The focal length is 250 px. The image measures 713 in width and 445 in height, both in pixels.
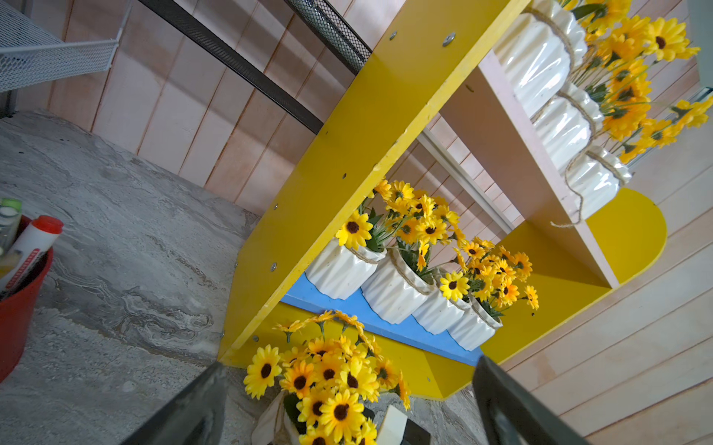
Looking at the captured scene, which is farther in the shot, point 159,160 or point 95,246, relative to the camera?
point 159,160

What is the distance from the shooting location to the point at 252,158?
1.710 feet

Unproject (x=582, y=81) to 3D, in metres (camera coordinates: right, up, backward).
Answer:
(0.271, 0.160, -0.291)

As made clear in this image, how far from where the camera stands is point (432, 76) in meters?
0.191

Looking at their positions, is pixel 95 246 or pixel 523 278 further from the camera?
pixel 523 278

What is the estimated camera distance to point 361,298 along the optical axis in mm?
361

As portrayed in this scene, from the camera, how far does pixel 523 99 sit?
0.761 feet

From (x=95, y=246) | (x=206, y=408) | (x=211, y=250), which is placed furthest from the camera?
(x=211, y=250)

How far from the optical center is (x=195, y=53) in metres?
0.409

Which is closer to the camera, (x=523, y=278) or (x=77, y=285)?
(x=77, y=285)

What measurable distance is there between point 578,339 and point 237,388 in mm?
854

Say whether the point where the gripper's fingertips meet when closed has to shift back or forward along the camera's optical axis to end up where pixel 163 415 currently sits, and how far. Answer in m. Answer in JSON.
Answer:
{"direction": "back", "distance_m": 0.031}

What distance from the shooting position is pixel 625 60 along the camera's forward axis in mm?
255

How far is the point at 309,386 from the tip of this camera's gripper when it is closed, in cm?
14.9

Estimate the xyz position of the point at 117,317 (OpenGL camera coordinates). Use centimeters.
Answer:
(-26.0, -9.4, -27.8)

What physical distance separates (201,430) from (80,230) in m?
0.385

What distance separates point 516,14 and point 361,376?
274 millimetres

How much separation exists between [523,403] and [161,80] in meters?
0.576

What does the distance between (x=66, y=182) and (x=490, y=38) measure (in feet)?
1.717

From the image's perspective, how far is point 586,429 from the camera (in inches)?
23.83

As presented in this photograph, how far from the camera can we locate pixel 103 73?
1.299 ft

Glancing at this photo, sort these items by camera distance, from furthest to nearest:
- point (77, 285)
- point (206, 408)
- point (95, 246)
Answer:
1. point (95, 246)
2. point (77, 285)
3. point (206, 408)

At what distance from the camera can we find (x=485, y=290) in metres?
0.327

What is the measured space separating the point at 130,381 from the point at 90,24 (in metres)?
0.465

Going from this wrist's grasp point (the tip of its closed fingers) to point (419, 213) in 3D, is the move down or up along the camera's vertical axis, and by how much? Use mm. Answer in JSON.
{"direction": "up", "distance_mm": 66}

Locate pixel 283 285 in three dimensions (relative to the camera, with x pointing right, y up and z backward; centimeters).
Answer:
(-6.9, -5.6, -25.7)

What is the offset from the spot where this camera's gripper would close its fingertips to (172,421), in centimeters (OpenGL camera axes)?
(-4.5, 0.5, 3.3)
